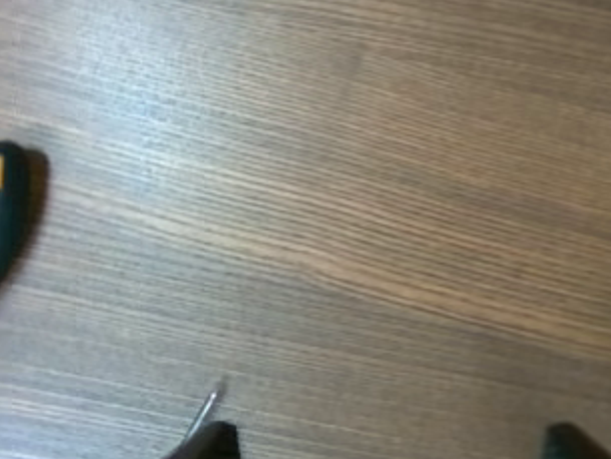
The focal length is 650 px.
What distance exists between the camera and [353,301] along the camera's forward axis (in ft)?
0.89

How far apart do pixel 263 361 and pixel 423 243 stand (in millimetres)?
83

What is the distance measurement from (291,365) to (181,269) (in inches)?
2.40

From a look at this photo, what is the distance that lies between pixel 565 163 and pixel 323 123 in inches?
4.03

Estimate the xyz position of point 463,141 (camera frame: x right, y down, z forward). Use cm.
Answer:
(6.6, -3.7, 26.4)

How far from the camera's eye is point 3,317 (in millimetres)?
291

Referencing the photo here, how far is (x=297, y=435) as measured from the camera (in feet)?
0.91

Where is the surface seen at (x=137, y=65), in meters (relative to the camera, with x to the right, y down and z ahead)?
(-0.068, -0.068, 0.279)

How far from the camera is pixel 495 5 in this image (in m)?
0.26

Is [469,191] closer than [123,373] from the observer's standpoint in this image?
Yes

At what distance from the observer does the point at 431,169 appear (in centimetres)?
26.6

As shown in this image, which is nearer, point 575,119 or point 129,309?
point 575,119

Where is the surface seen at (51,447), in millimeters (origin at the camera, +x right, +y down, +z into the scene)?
(-105, 92, 291)

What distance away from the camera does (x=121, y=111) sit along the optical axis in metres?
0.28

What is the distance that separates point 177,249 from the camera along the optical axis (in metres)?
0.28

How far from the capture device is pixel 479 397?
267 millimetres

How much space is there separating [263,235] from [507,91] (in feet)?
0.39

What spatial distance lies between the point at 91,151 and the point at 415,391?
0.552 feet

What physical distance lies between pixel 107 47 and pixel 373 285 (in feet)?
0.48

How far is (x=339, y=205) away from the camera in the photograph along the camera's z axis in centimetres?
27.1
